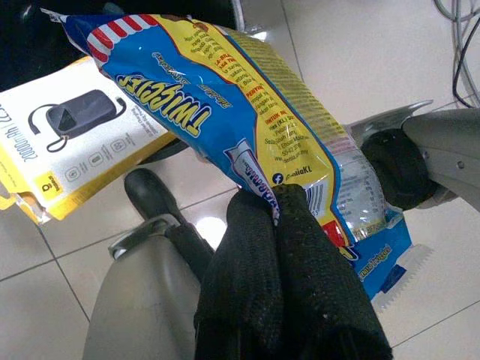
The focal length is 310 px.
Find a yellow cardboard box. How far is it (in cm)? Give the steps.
Position in the image: (82, 143)
Edges: (23, 84), (99, 190)
Apparent size = sqrt((99 - 23)**2 + (190 - 84)**2) = 130 px
Real size ~ 10.4 cm
Distance from the camera = focal length * real size / apparent size = 310 * 10.4 / 130 = 24.8 cm
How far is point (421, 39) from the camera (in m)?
0.689
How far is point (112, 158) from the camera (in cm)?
27.3
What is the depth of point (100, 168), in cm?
27.0
